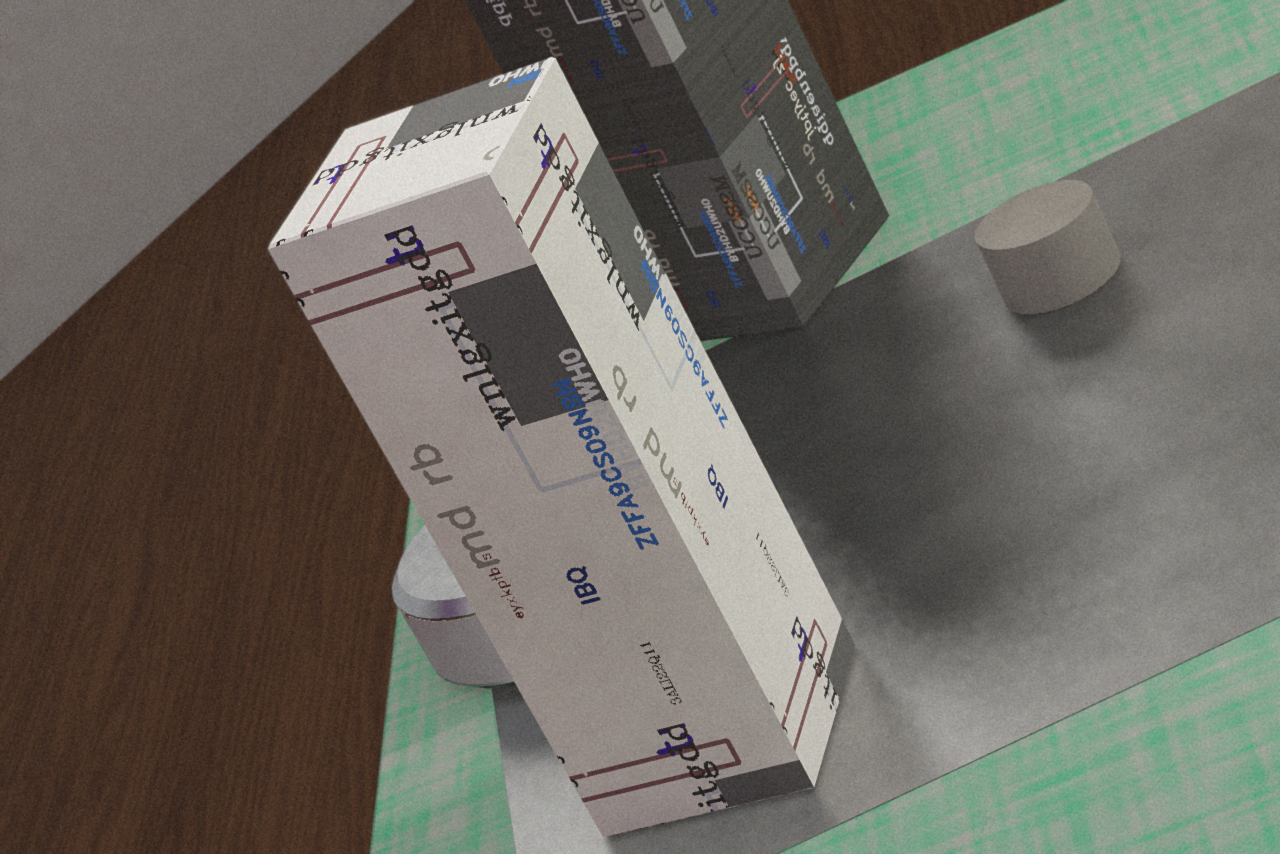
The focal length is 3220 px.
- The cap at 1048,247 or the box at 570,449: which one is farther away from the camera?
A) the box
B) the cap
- B
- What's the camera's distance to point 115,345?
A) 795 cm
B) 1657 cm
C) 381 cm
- C
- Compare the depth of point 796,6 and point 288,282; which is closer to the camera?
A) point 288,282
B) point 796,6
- A
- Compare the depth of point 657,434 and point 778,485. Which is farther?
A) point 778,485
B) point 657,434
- A
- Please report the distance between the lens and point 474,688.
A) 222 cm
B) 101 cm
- B
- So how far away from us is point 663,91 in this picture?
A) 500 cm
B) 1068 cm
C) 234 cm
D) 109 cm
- D
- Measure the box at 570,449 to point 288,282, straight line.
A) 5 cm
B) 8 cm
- B
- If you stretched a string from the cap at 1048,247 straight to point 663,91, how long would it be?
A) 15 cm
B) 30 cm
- A
